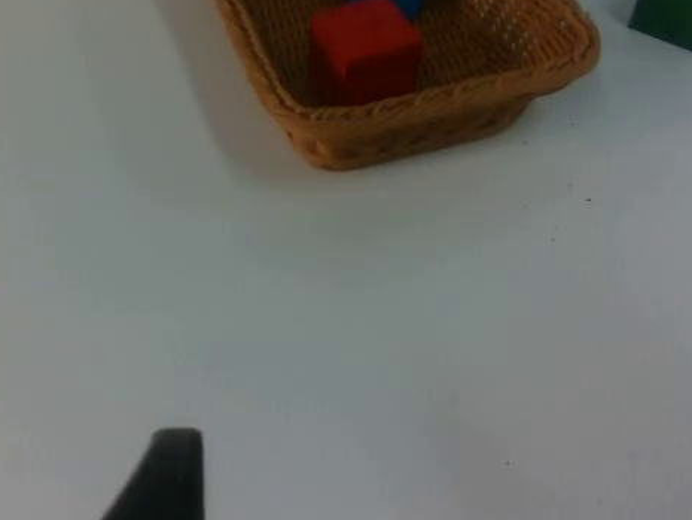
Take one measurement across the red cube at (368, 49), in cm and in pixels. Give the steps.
Physical span: about 6.8 cm
Opposite edges: (310, 64), (420, 37)
Apparent span = sqrt((420 - 310)^2 + (64 - 37)^2) = 113 px
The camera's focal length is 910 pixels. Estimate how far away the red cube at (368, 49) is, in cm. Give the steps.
Distance from the camera = focal length * physical span / apparent span = 910 * 6.8 / 113 = 54.8 cm
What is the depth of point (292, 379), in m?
0.454
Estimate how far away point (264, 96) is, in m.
0.496
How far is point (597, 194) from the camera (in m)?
0.525
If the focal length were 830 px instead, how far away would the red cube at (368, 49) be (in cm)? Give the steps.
Distance from the camera = focal length * physical span / apparent span = 830 * 6.8 / 113 = 49.9 cm
